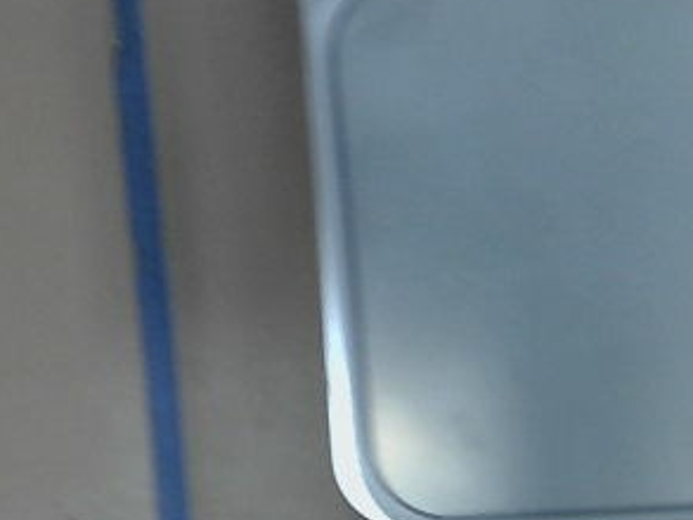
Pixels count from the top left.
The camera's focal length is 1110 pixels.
line length the spot at (100, 88) to the spot at (691, 495) (inches)	8
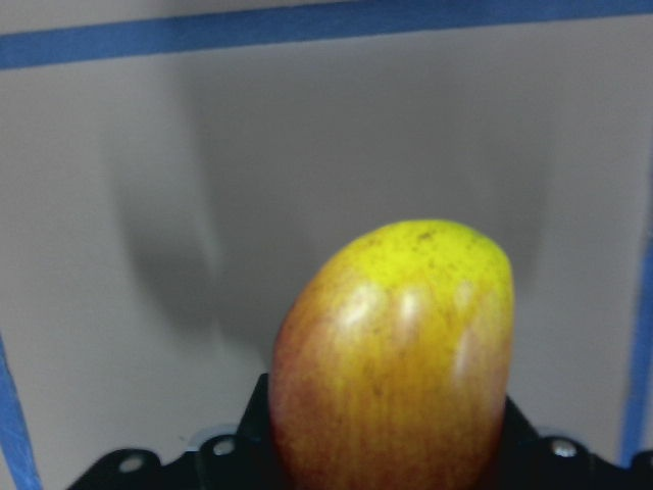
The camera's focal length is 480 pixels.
line length the spot at (419, 29) to the spot at (384, 287) (inches)	3
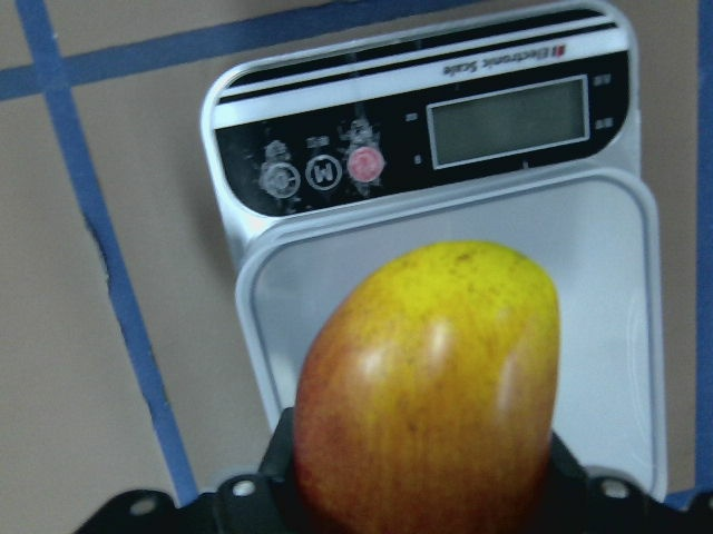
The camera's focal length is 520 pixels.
line length the spot at (617, 195) to the spot at (362, 158) (inches)	4
